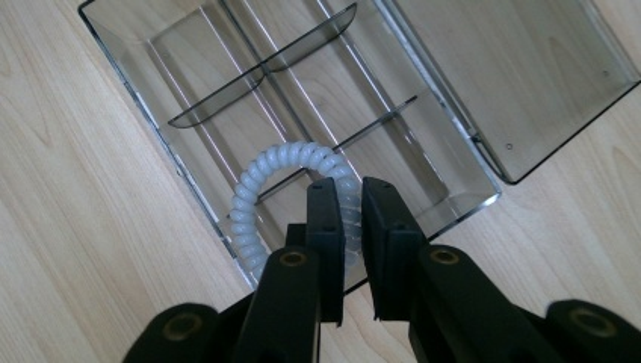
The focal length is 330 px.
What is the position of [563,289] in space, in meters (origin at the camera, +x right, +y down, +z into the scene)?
(0.147, 0.066, 0.197)

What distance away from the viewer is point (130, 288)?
19.7 cm

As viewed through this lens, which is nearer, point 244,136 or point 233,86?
point 233,86

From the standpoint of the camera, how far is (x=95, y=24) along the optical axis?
7.74 inches

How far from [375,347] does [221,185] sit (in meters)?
0.135

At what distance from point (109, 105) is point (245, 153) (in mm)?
88

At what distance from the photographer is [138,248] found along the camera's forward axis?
0.648 ft

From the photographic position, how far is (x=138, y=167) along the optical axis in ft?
0.648

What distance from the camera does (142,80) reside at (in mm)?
197

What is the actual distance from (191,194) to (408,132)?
0.136m

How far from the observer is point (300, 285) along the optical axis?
61 mm

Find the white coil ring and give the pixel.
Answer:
[280,167]

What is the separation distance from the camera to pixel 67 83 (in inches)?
7.77

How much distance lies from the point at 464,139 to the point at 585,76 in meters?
0.111

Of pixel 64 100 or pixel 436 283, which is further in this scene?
pixel 64 100

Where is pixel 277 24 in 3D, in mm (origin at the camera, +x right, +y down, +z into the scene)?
(-26, -94, 198)

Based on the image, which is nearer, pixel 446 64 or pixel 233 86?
pixel 233 86

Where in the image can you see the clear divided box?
(529, 114)

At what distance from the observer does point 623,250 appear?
19.7 cm
